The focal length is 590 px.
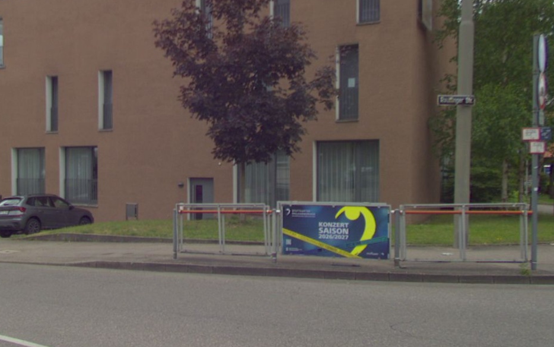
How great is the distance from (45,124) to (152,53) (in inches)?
256

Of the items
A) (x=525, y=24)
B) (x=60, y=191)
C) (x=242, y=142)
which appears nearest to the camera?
(x=242, y=142)

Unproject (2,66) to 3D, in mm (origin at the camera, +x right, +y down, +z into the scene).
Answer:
(-13343, -5140, 27006)

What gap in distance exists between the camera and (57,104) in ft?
84.7

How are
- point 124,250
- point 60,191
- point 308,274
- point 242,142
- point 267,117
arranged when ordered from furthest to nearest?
1. point 60,191
2. point 242,142
3. point 267,117
4. point 124,250
5. point 308,274

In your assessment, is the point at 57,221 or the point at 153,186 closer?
the point at 57,221

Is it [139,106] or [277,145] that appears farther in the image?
[139,106]

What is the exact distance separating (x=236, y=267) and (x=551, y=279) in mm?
4791

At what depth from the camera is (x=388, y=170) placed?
68.0ft

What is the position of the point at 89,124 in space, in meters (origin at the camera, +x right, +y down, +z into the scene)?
(-8.24, -2.10, 25.15)

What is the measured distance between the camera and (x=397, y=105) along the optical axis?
67.6 feet

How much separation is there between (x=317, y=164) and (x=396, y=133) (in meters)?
2.91

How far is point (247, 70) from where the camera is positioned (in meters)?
17.8

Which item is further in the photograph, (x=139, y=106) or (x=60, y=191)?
(x=60, y=191)

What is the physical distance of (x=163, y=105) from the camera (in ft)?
78.0

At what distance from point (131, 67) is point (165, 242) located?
11.6 metres

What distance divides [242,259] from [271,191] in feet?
36.1

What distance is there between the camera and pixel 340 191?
22.0m

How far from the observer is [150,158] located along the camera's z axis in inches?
946

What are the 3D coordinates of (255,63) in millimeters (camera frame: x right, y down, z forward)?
(-588, -2814, 15816)

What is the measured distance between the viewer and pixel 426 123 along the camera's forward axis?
23337 mm

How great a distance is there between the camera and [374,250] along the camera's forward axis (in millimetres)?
10560

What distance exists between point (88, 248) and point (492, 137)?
42.0 ft
